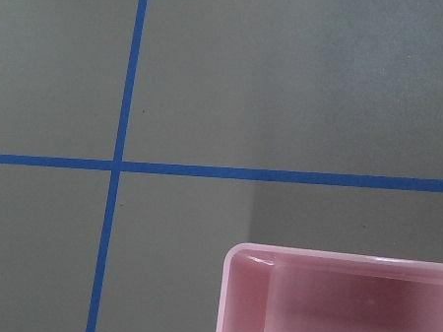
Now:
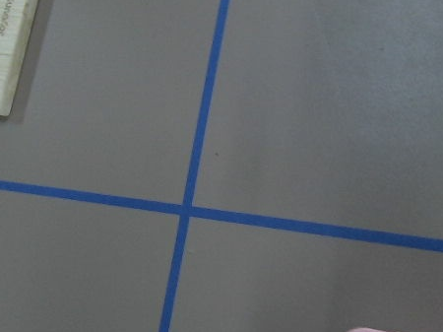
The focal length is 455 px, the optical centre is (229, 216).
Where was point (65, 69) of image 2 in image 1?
[5, 43]
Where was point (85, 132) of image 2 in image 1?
[24, 100]
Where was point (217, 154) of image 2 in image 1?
[143, 111]
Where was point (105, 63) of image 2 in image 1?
[41, 34]
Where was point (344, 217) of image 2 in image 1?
[258, 160]
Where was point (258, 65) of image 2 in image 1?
[179, 25]
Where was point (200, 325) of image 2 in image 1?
[132, 271]
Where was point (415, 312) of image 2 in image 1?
[324, 244]
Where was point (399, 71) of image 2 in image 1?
[305, 21]
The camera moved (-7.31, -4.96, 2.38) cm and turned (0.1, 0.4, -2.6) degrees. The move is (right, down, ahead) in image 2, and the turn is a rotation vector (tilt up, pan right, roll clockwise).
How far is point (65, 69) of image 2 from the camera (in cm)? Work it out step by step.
In image 1: (5, 43)
Lens distortion: small
Corrected for the turn = (5, 43) rotated by (-0.1, -0.4, 2.6) degrees = (9, 33)
Shift in x = 9 - 65 = -56 px
Pixels from centre = 9 - 229 = -220 px
Depth = (focal length · move right - pixels from centre · move ahead) / shift = (455 · (-7.31) - (-220) · 2.38) / (-56) = (-3326.05 - (-523.6)) / (-56) = -2802.45 / (-56) = 50.0 cm
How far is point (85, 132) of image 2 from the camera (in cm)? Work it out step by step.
In image 1: (24, 100)
Lens distortion: small
Corrected for the turn = (24, 100) rotated by (-0.1, -0.4, 2.6) degrees = (26, 91)
Shift in x = 26 - 85 = -59 px
Pixels from centre = 26 - 229 = -203 px
Depth = (focal length · move right - pixels from centre · move ahead) / shift = (455 · (-7.31) - (-203) · 2.38) / (-59) = (-3326.05 - (-483.14)) / (-59) = -2842.91 / (-59) = 48.2 cm
